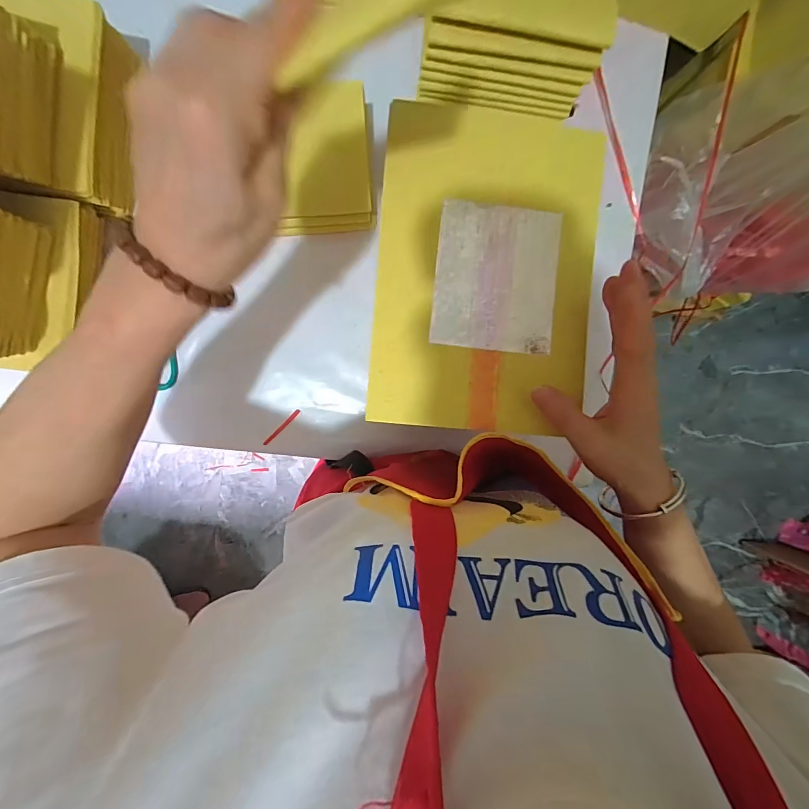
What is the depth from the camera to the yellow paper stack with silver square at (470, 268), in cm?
27.7
